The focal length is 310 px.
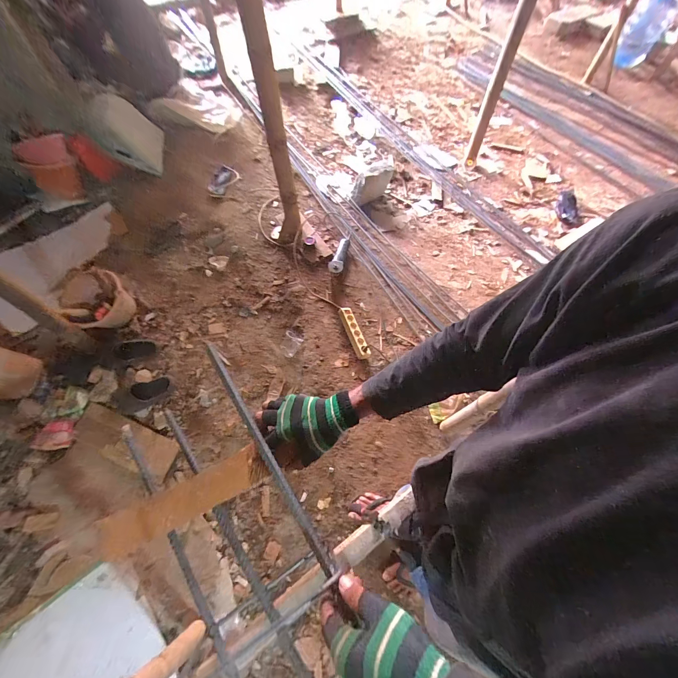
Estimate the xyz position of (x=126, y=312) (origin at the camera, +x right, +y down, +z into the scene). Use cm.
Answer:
(-100.0, -12.5, 146.8)

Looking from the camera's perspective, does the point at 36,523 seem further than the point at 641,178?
No

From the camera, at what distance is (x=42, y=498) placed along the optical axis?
124.4 cm

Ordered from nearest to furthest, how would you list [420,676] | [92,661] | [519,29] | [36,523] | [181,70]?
[420,676] < [92,661] < [36,523] < [519,29] < [181,70]

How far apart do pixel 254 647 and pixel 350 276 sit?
151.2cm

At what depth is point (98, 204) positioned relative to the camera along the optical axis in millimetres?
1732

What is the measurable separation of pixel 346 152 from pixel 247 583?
2.287 meters

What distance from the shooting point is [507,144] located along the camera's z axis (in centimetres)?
215.1

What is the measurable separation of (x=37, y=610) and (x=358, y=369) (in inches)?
54.82

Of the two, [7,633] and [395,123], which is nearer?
[7,633]

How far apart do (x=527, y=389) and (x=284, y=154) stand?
1.616 m

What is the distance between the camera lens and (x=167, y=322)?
1.526 meters

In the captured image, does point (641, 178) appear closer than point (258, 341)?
No

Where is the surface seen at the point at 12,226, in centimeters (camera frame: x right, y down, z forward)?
(-175.3, -60.6, 167.8)

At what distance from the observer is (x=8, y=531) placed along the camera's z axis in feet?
3.946

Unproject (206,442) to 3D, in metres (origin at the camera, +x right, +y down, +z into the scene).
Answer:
(-0.552, 0.428, 1.296)

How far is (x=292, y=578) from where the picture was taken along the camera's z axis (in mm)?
1140

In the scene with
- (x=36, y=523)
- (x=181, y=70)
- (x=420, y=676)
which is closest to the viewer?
(x=420, y=676)

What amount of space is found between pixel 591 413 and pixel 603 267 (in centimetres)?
10.5

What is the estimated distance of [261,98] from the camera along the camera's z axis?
1044 mm

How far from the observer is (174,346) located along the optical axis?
1461 mm

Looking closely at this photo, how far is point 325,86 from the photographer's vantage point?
2.032 meters

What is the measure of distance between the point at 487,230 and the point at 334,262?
0.928 meters
